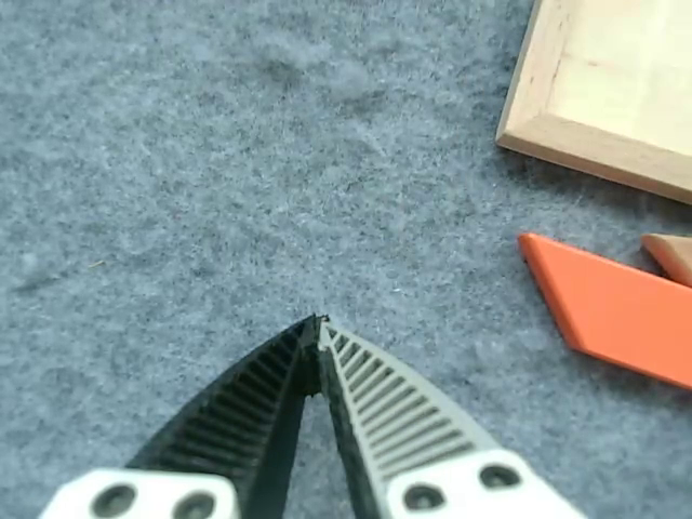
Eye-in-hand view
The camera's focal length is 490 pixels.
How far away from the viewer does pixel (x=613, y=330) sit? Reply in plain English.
The distance between the lens and pixel (x=613, y=330) is 12.6 cm.
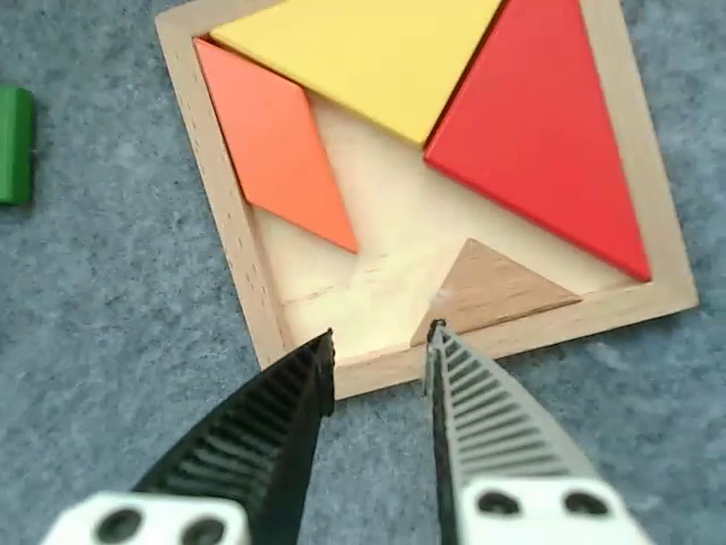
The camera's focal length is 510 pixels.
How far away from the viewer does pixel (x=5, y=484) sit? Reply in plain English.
The distance between the lens and pixel (x=5, y=484) is 17.5 cm.
